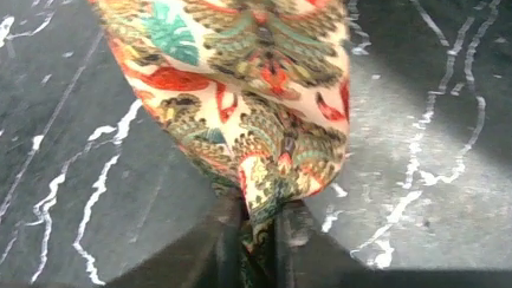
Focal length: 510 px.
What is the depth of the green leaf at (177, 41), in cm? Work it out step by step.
Real size: about 1.3 cm
Opposite edges: (151, 15), (197, 61)
Size in the image = sqrt((197 - 151)^2 + (61 - 15)^2) = 65 px
Distance = focal length * real size / size in the image = 510 * 1.3 / 65 = 10.2 cm
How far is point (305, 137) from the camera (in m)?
0.12
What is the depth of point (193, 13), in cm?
10.0
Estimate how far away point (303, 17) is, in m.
0.09
